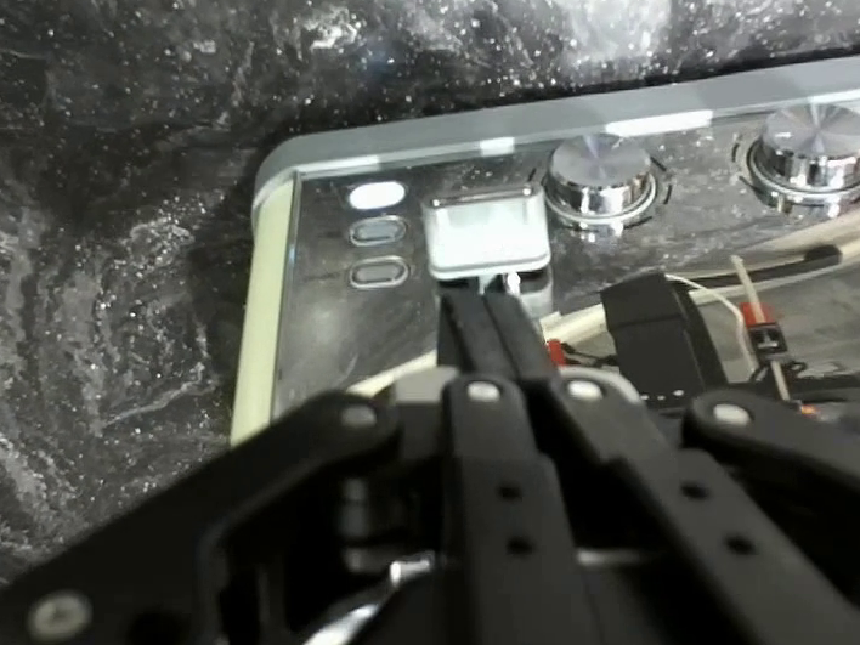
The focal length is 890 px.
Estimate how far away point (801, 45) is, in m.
0.281
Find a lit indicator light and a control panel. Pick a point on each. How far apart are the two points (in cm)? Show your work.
Lit indicator light: at (378, 196), depth ≈ 26.5 cm
Control panel: at (321, 340), depth ≈ 23.5 cm
Offset across the image ≈ 4.4 cm
Depth offset = 26.5 − 23.5 = 3.0 cm
Distance = √(offset across the image² + depth offset²) = √(4.4² + 3.0²) = 5.3 cm
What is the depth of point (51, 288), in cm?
36.5
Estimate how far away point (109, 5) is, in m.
0.281
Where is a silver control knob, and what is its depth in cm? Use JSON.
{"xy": [599, 179], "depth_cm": 24.6}
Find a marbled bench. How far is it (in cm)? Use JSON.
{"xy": [77, 96], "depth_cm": 30.4}
